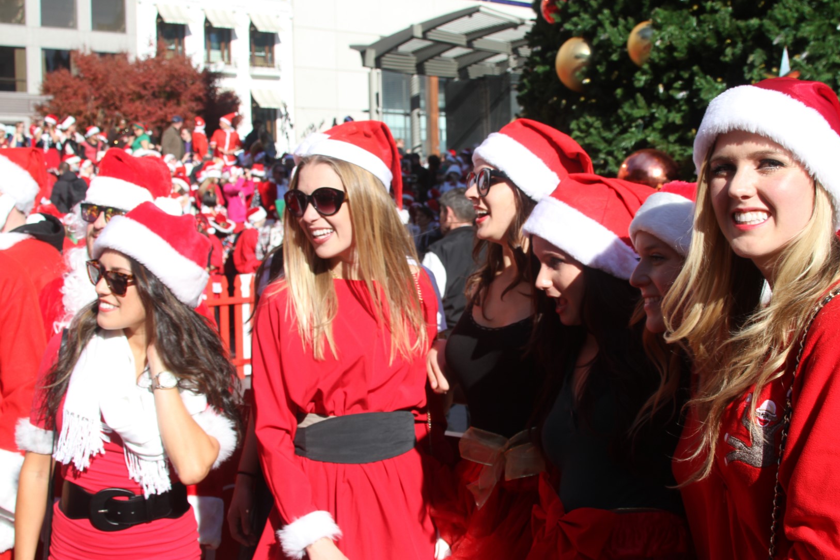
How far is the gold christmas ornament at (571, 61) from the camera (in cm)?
532.8
